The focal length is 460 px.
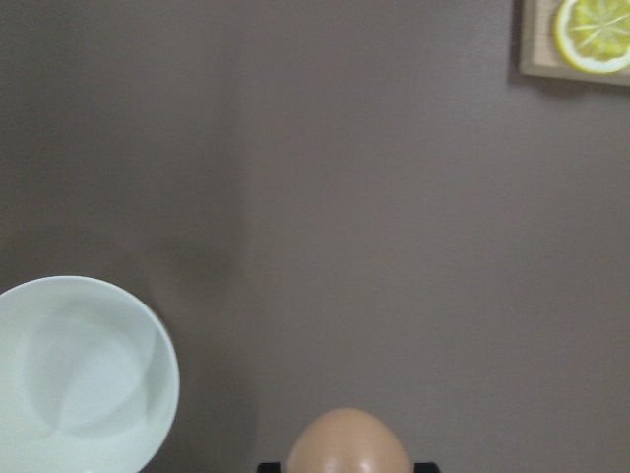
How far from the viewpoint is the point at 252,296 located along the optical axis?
29.4cm

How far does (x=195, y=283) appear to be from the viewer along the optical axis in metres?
0.291

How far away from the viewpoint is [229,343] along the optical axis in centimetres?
29.2

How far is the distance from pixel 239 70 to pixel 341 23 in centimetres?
7.4

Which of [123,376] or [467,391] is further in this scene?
[467,391]

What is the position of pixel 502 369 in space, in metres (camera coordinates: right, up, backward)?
(0.126, -0.087, -0.307)

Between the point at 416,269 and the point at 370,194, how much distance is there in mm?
58

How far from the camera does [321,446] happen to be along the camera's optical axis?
0.152m

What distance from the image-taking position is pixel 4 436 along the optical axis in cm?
26.3

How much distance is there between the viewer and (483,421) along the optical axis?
12.03 inches

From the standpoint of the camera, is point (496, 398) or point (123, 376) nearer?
point (123, 376)

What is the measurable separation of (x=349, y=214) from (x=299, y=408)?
13.0 cm

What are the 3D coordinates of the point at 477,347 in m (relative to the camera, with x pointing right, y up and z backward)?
(0.109, -0.072, -0.306)

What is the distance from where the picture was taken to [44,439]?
275 mm

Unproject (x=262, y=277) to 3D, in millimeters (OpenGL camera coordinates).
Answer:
(-34, -25, -294)

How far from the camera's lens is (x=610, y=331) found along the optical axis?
1.032 ft

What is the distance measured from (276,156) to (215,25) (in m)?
0.093

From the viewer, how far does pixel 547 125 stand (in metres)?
0.313

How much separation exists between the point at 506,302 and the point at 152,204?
0.792 ft

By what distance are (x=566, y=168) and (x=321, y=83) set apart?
0.177 meters
